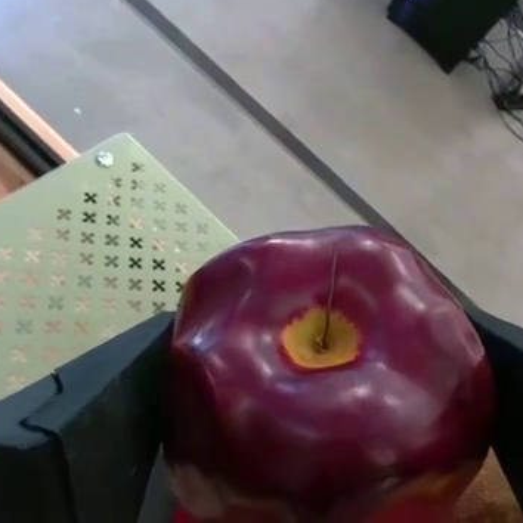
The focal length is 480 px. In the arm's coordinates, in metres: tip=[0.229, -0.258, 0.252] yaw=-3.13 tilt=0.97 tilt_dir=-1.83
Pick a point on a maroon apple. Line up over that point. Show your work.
Maroon apple: pixel (324, 377)
Going straight down, the gripper lands at: (331, 334)
Gap right in the image: about -0.013 m
Gap up in the image: about -0.019 m
Image right, in the arm's axes = (cos(yaw), sin(yaw)) = (cos(-3.13), sin(-3.13)) = (-1.000, -0.012)
Image up, in the arm's axes = (-sin(yaw), cos(yaw)) = (0.012, -1.000)
Move = gap right * image right + gap up * image up = -0.013 * (-1.000, -0.012) + (-0.019) * (0.012, -1.000) = (0.013, 0.019) m
New position = tip + move = (0.229, -0.258) + (0.013, 0.019) = (0.242, -0.239) m
Distance to move = sqrt(0.013^2 + 0.019^2) = 0.023 m
Lined up before moving (within 0.02 m)? 0.023 >= 0.02, so no
